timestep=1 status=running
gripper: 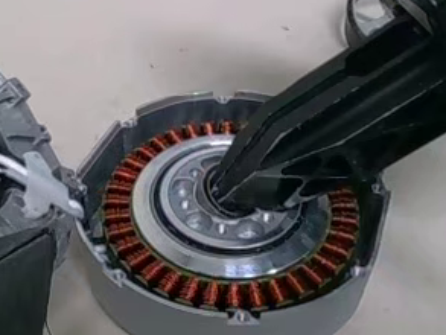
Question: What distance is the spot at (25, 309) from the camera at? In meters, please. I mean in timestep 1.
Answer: 0.090 metres.

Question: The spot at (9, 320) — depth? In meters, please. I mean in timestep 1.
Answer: 0.081 metres.

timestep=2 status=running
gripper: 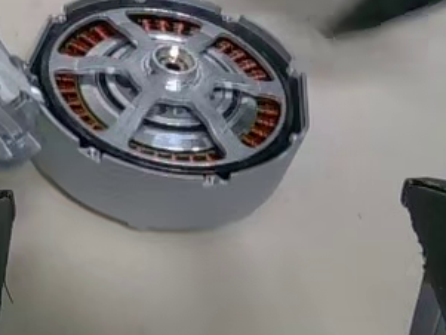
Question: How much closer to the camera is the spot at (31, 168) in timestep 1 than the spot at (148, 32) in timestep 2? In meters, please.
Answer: 0.040 metres.

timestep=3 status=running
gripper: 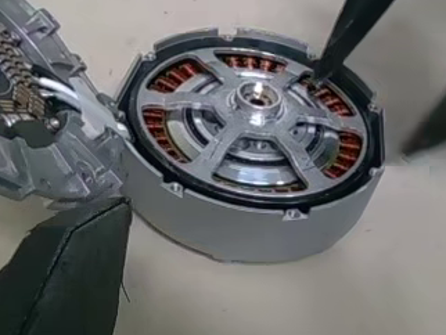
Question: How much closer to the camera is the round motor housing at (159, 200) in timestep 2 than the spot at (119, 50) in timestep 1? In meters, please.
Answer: 0.090 metres.

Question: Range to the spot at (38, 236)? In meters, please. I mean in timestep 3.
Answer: 0.080 metres.

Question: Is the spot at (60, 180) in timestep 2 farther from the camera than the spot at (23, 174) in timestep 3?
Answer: Yes.

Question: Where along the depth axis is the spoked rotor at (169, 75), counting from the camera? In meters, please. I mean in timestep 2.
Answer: 0.165 metres.

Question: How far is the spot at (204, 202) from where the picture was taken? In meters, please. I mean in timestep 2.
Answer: 0.149 metres.

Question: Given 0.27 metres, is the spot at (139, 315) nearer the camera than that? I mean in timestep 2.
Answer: Yes.

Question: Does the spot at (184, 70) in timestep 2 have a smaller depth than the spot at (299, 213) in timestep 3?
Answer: No.

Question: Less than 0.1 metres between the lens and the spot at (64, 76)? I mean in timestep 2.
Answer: No.

